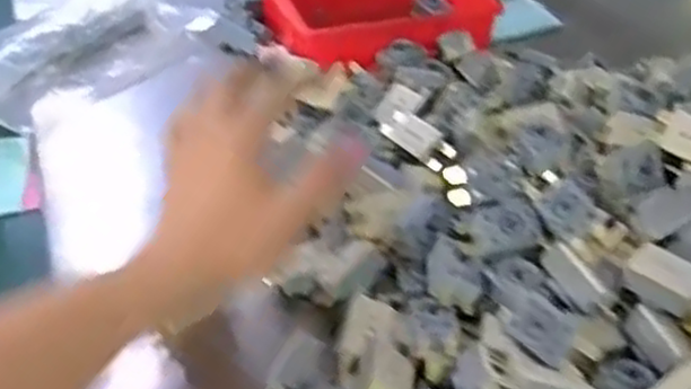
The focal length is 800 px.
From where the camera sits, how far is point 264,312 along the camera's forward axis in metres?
0.52

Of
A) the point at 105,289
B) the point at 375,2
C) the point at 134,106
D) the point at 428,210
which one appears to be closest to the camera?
the point at 105,289

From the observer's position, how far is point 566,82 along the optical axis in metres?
0.60

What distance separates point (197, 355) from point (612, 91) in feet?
1.11

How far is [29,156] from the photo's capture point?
2.019 feet

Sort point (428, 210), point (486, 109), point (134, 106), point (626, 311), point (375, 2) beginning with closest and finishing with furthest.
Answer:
point (626, 311) → point (428, 210) → point (486, 109) → point (134, 106) → point (375, 2)

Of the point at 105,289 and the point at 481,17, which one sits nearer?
the point at 105,289

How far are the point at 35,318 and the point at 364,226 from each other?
0.20m

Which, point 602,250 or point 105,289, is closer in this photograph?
point 105,289

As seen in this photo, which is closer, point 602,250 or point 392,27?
point 602,250

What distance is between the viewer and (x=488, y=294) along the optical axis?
0.47 metres

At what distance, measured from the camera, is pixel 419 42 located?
710 millimetres

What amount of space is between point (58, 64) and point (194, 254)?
1.154 ft

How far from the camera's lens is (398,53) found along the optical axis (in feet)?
2.28

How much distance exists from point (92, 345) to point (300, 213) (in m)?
0.13

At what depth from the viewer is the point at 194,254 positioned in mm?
422

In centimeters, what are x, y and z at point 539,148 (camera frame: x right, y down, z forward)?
(12.4, -3.0, 51.3)

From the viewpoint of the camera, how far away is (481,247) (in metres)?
0.48

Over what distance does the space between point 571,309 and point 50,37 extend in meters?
0.49

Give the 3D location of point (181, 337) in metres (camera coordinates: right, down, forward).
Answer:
(-0.103, 0.090, 0.507)

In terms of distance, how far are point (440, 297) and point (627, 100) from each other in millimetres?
202

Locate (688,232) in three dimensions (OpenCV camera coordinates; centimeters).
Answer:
(20.1, 2.2, 46.8)

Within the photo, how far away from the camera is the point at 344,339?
0.47 meters
